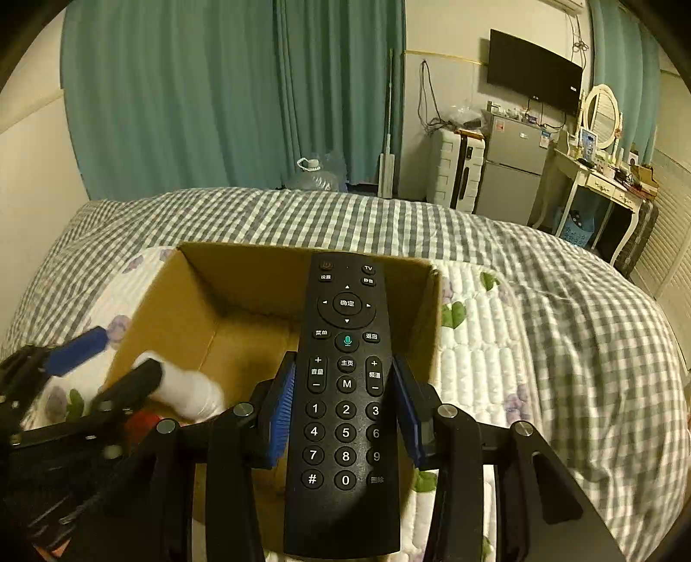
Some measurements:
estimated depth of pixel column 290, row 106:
164 cm
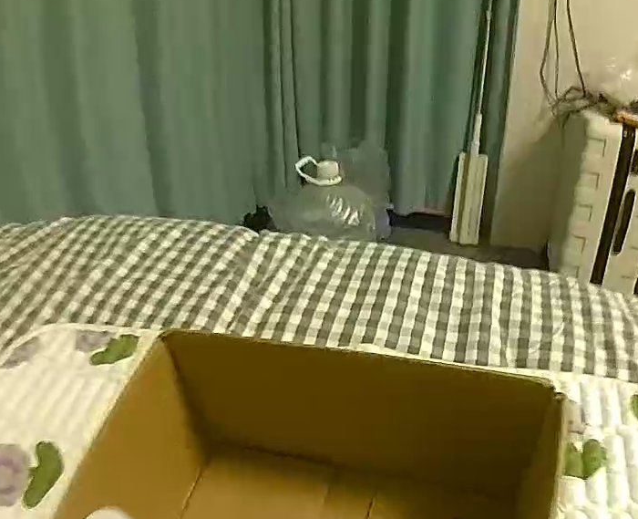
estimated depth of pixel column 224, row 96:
192 cm
